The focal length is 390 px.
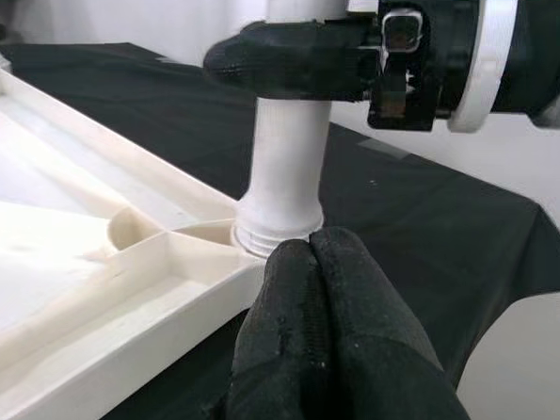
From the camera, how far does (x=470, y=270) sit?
0.942 feet

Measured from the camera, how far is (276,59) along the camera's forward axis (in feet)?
0.488

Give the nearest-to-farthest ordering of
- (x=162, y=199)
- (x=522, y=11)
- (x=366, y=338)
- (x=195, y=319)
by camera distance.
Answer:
(x=366, y=338), (x=522, y=11), (x=195, y=319), (x=162, y=199)

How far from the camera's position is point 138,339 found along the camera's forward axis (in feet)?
0.513

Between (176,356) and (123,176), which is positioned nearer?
(176,356)

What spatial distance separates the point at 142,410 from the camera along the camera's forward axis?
16.7 cm

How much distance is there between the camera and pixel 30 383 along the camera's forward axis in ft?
0.528

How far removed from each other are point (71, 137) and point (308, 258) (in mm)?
353

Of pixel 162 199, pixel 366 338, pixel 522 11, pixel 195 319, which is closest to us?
pixel 366 338

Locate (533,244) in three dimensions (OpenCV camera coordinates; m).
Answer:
(0.253, 0.034, 0.372)

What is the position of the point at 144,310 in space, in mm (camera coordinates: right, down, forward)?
(-70, 52, 199)

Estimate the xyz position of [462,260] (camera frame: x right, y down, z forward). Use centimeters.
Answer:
(14.5, 4.0, 29.7)

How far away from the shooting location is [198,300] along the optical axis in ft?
0.580

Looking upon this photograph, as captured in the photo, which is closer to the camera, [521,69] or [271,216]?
[521,69]

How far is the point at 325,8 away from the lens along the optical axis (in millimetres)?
150

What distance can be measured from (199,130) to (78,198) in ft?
0.664

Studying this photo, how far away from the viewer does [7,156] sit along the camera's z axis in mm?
315

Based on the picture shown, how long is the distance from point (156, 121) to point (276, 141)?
1.058ft

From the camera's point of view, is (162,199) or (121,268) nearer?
(121,268)

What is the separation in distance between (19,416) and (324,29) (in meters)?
0.170

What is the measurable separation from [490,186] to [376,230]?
189 millimetres

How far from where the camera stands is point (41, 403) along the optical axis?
13.2 centimetres

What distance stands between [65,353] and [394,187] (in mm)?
320
